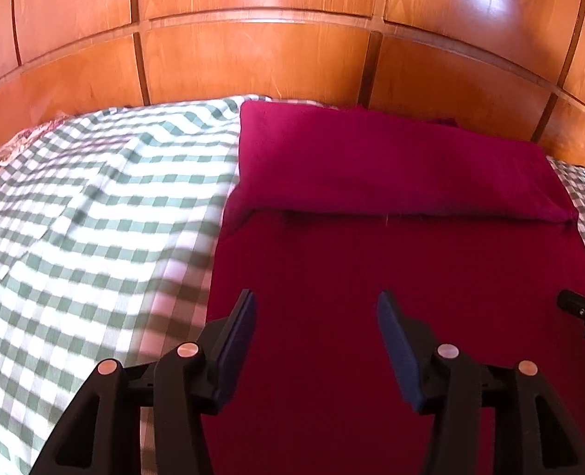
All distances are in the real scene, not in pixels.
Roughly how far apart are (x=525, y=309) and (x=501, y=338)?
4.1 centimetres

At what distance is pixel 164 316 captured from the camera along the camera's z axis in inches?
6.51

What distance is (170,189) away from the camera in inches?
9.70

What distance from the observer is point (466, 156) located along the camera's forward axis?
0.25 metres

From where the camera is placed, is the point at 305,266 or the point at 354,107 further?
the point at 354,107

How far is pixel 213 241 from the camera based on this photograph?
0.21 metres

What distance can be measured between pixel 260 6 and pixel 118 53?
269 millimetres

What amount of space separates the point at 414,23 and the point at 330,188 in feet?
1.06

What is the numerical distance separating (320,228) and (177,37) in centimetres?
39.7

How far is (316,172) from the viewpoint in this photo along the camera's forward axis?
0.744 feet

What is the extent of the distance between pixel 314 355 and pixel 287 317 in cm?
2.9

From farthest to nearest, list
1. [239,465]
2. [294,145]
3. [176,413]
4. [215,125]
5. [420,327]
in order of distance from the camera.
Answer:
[215,125]
[294,145]
[239,465]
[420,327]
[176,413]

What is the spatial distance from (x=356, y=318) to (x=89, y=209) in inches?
10.02

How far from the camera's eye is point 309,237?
209 mm

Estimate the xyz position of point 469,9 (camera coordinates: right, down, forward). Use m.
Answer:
(0.259, -0.344, 0.258)

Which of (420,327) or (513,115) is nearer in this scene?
(420,327)

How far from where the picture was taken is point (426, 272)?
194 millimetres

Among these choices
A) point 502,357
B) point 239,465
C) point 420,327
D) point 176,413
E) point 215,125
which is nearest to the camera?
point 176,413

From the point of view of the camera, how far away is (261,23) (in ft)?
1.08

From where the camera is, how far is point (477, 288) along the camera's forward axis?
18.4 centimetres

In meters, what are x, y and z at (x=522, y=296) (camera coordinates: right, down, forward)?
(0.190, 0.052, 0.177)

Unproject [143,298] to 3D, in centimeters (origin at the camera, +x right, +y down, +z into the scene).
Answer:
(-10.4, 4.3, 17.6)
